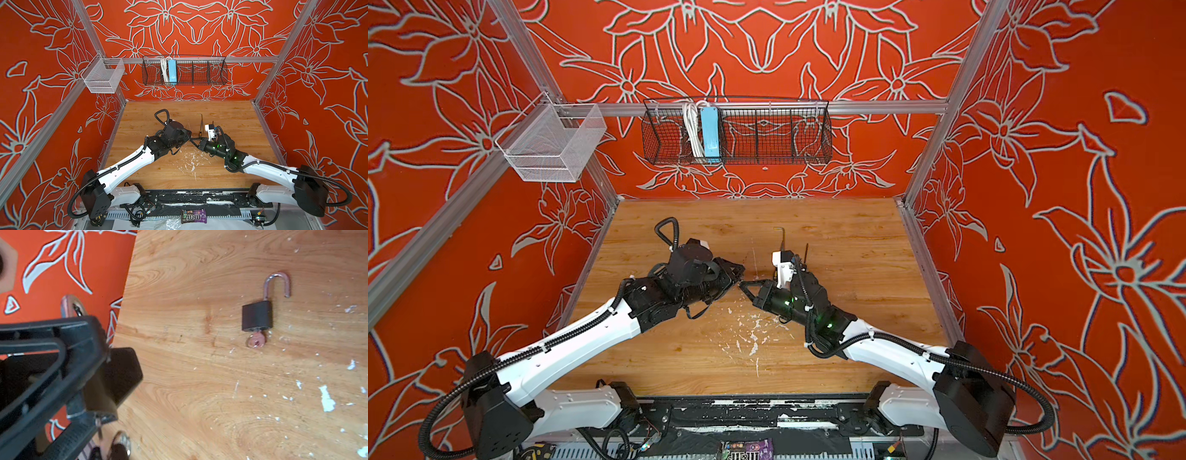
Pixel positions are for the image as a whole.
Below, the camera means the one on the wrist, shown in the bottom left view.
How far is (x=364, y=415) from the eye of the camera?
25.6 centimetres

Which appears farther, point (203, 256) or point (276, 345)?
point (203, 256)

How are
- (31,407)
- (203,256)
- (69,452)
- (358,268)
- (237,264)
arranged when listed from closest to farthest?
(31,407), (69,452), (358,268), (237,264), (203,256)

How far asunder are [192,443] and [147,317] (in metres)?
0.25

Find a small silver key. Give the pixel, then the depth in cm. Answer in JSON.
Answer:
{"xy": [256, 340], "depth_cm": 33.2}

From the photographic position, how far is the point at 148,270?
0.57 metres

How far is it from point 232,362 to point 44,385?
29.7 cm

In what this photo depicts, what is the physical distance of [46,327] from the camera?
0.09 metres

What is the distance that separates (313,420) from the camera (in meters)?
0.28

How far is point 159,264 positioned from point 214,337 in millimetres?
223

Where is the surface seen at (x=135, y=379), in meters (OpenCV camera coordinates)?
(-0.022, 0.014, 0.119)

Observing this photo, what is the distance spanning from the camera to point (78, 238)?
0.62 m

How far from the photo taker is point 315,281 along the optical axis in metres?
0.30

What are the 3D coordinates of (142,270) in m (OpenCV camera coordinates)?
(-0.094, -0.159, 0.595)

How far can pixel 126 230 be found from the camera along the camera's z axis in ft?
2.30

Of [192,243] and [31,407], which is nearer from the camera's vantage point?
[31,407]

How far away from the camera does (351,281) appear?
0.904 ft

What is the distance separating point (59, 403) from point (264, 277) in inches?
12.18
